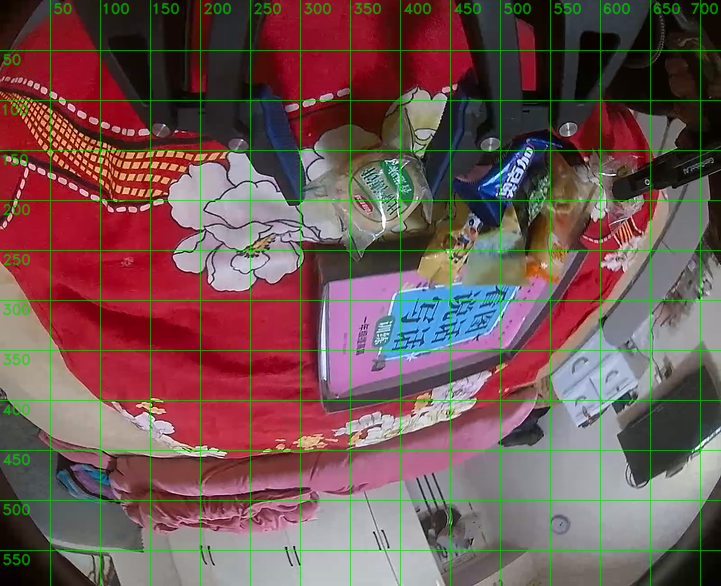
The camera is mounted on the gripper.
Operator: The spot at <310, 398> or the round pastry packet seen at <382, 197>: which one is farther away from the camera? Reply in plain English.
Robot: Looking at the spot at <310, 398> and the round pastry packet seen at <382, 197>, the one further back is the spot at <310, 398>.
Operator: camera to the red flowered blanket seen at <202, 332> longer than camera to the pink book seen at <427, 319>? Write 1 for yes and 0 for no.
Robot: 0
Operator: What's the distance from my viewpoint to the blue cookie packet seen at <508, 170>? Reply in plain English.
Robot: The camera sees the blue cookie packet seen at <508, 170> at a depth of 12.2 centimetres.
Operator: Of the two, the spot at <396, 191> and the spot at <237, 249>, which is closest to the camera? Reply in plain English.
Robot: For the spot at <396, 191> versus the spot at <237, 249>, closer to the camera is the spot at <396, 191>.
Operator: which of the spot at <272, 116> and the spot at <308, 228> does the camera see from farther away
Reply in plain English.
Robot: Of the spot at <272, 116> and the spot at <308, 228>, the camera is farther from the spot at <308, 228>.
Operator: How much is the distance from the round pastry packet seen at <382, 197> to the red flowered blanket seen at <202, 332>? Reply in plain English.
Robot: Measured in 3D, the distance from the round pastry packet seen at <382, 197> to the red flowered blanket seen at <202, 332> is 19.9 centimetres.
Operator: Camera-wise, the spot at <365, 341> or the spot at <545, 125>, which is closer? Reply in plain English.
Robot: Checking the spot at <365, 341> against the spot at <545, 125>, the one with less depth is the spot at <545, 125>.
